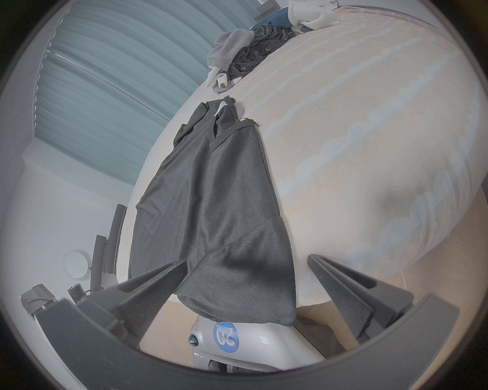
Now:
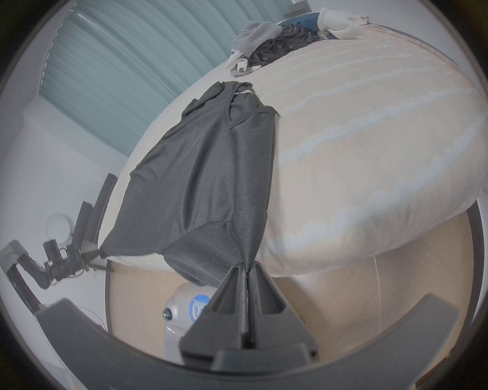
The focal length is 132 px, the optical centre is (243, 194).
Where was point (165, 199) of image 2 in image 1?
[169, 239]
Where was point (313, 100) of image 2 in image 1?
[302, 109]
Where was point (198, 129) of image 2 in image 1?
[189, 159]
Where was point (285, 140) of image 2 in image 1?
[277, 167]
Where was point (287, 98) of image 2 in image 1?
[272, 111]
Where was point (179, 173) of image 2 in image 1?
[177, 210]
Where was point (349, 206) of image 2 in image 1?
[359, 246]
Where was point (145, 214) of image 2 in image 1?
[154, 253]
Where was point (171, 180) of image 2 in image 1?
[172, 217]
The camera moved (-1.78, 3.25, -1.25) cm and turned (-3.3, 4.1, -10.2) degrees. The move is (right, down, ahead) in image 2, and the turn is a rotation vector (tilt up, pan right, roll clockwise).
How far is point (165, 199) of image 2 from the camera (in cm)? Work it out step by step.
Same point in image 1: (169, 239)
Lens distortion: too large to triangulate
Depth by eye ≈ 21.7 cm
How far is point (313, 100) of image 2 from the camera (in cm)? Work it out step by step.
Same point in image 1: (302, 109)
Lens distortion: too large to triangulate
Depth by eye ≈ 13.7 cm
